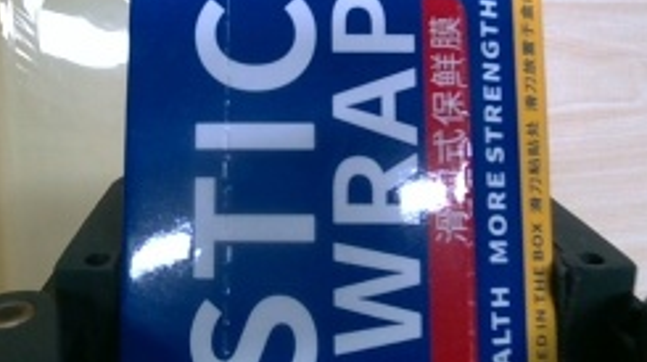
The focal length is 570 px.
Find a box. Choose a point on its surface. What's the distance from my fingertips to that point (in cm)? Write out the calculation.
Where the fingertips would meet: at (311, 204), depth ≈ 11.2 cm
Box: at (339, 315), depth ≈ 6.9 cm
Forward = object depth - fingertip depth = 6.9 - 11.2 = -4.3 cm
Right of the fingertips ≈ -0.1 cm
Down from the fingertips ≈ 1.1 cm
Total distance = sqrt(forward^2 + right^2 + down^2) = sqrt((-4.3)^2 + (-0.1)^2 + 1.1^2) = 4.4 cm
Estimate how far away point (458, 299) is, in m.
0.070
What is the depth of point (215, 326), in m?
0.070
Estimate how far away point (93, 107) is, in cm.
28.2
